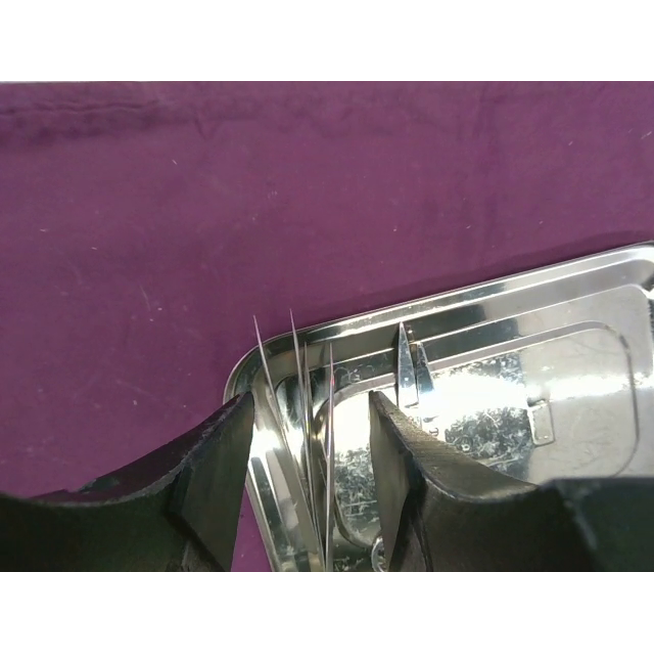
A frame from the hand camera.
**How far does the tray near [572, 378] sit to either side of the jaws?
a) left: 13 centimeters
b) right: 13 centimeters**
b

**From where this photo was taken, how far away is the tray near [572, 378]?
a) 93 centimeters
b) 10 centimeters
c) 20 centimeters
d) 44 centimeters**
c

